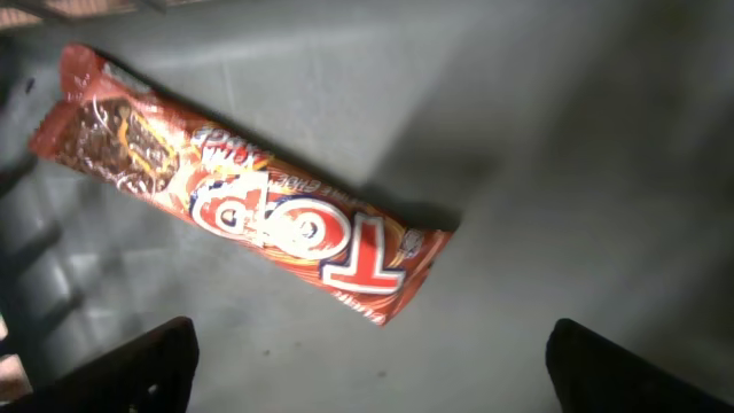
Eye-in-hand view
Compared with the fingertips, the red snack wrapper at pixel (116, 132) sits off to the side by 10.3 centimeters to the left.
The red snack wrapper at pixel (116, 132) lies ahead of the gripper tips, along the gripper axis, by 7.9 centimeters.
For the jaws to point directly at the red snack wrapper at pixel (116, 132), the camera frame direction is up.
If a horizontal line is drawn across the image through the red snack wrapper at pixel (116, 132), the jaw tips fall below it.
